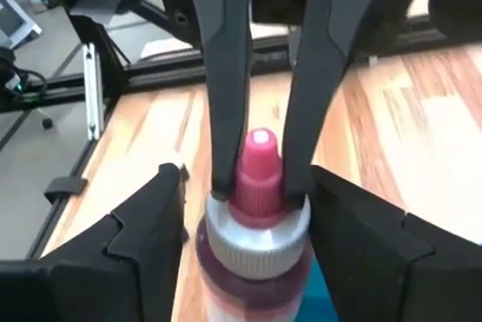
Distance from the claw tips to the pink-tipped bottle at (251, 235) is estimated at 0.9 inches.
